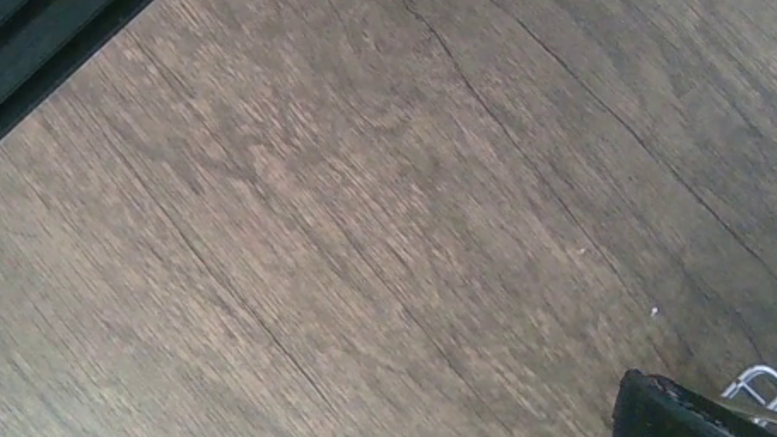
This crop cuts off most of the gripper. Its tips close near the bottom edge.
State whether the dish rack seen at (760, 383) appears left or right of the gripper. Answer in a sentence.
To bring the tool in line with the dish rack seen at (760, 383), nudge it right.
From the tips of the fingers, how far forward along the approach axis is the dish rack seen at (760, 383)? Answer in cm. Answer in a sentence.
The remaining forward travel before the fingers are even with the dish rack seen at (760, 383) is 11.8 cm.
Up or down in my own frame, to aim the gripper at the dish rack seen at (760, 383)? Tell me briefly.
It's down.
